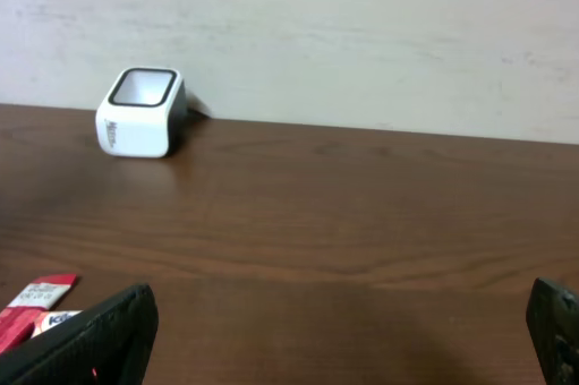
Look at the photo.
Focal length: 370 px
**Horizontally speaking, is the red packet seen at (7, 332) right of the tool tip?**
no

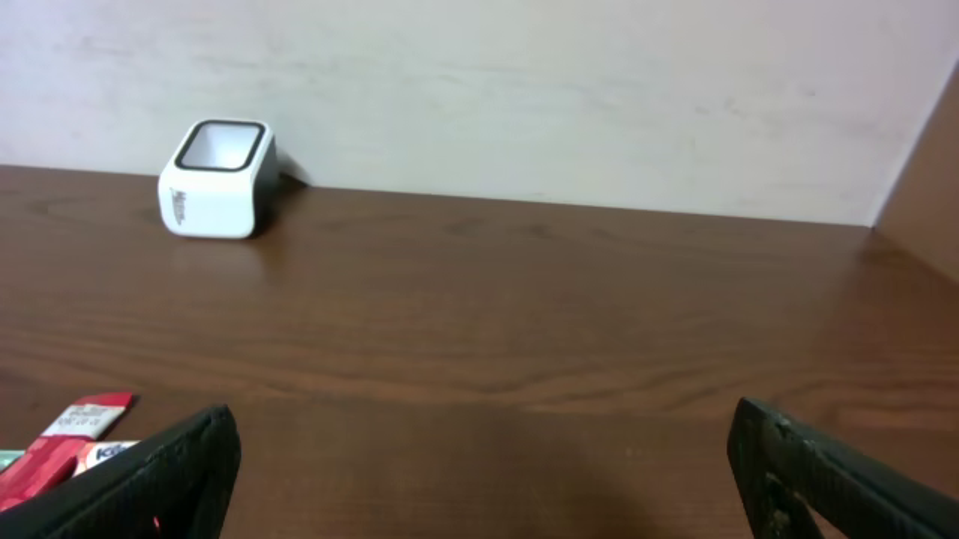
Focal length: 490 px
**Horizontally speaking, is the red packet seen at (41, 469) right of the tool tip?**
no

